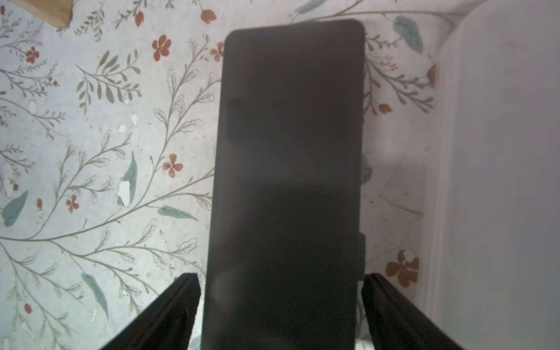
Query: the depth at the point at (379, 86), in cm? Number only.
Result: 11.0
Query: depth of the point at (505, 154)
In cm, please. Number only.
Result: 9.6
Query: Is the distance from the camera to the point at (149, 27) smaller than the distance from the camera to the point at (197, 315)? (Y/N)
Result: N
Query: What's the range from the camera to the point at (164, 155), in cm? Number only.
Result: 13.7
Query: is the point at (159, 14) closer than 9.5 cm to the camera
(Y/N)
Result: N
Query: What's the straight distance from the point at (379, 86) over to the point at (149, 27), in cm? Number only.
Result: 16.3
Query: Under 30 cm from the camera, the point at (92, 214)? (Y/N)
Result: Y
Query: So how far is the point at (164, 155) from the point at (505, 154), in cm? Number only.
Result: 18.9
